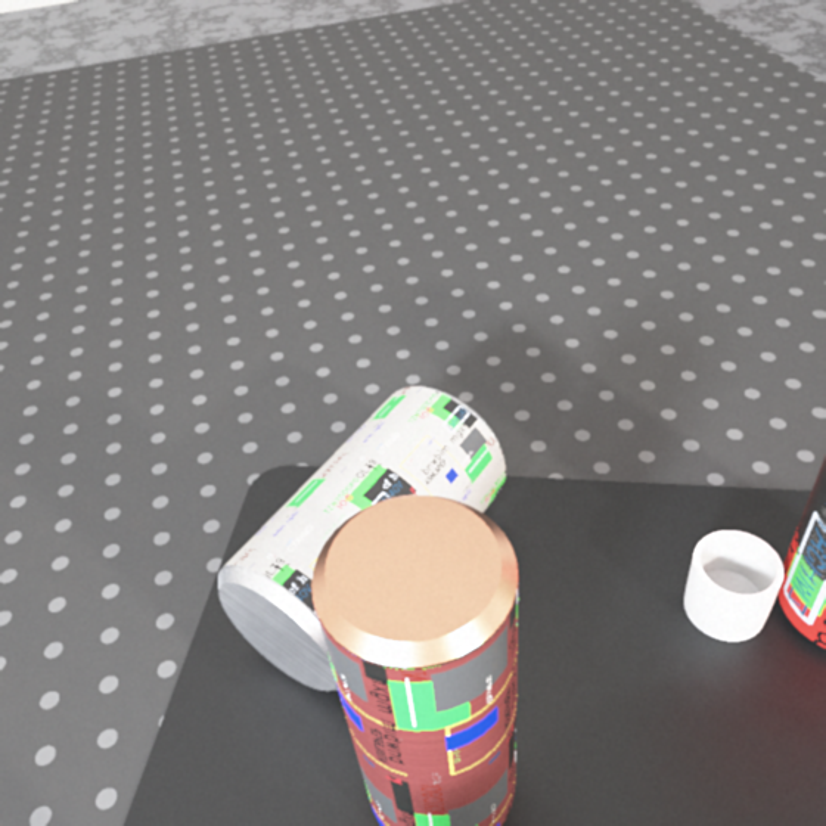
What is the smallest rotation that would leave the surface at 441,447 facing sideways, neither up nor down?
~60°.
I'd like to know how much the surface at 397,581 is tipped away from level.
~0°.
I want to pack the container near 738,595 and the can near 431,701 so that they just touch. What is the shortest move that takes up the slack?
~10 centimetres.
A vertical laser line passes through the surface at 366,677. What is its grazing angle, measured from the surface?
~0°.
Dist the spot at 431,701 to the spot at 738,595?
~16 centimetres.
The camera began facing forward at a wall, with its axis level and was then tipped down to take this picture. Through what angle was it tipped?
~43°.
